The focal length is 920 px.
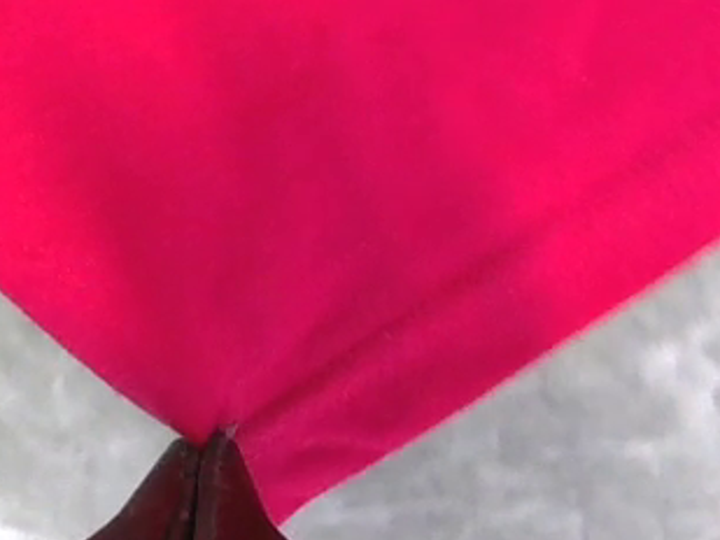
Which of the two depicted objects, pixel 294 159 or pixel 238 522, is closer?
pixel 238 522

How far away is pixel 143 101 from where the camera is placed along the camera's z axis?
0.375 feet

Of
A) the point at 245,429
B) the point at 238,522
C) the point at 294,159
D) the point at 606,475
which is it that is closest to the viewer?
the point at 238,522

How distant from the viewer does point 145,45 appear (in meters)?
0.11

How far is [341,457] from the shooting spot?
155 millimetres

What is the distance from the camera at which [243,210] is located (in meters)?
0.12

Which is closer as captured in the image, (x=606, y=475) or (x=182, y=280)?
(x=182, y=280)

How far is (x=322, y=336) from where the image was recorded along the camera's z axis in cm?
13.8

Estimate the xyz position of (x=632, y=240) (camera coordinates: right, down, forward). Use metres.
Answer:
(0.040, -0.004, 0.145)

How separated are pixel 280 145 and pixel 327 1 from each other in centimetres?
1.9

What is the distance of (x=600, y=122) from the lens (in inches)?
5.15

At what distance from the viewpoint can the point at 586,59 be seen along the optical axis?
12.4 centimetres

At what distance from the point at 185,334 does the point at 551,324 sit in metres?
0.06

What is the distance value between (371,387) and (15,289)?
57 millimetres

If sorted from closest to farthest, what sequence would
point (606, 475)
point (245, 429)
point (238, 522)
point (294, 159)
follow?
point (238, 522)
point (294, 159)
point (245, 429)
point (606, 475)

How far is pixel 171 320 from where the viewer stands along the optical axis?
132mm

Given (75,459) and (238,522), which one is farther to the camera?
(75,459)

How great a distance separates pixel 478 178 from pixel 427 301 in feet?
0.07

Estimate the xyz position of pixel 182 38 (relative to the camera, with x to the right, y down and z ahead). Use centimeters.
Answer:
(-2.1, -2.8, 11.1)

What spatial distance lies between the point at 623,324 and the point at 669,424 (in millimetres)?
34

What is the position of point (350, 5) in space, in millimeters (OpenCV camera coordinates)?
(-1, -31, 112)

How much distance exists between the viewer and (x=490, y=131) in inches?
4.99

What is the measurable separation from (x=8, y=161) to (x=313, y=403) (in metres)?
0.06
